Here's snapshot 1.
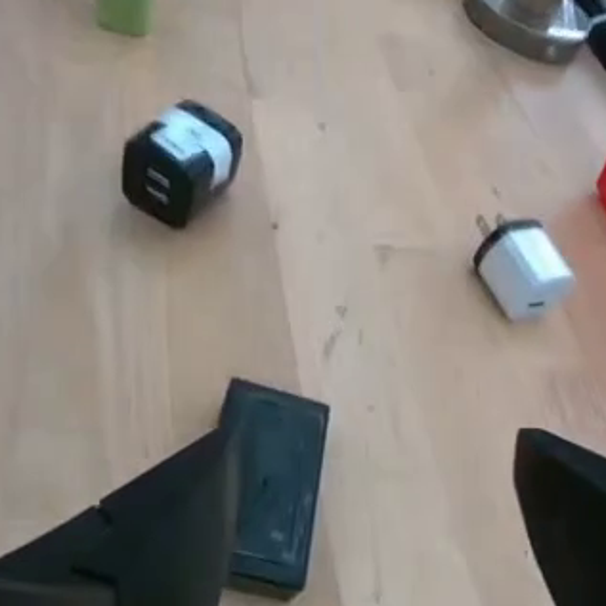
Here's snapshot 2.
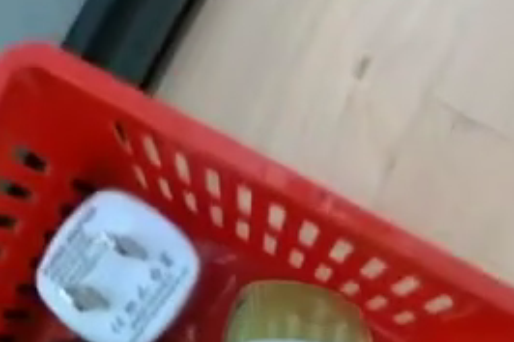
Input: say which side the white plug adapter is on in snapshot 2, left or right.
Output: left
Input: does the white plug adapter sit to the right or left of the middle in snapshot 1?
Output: right
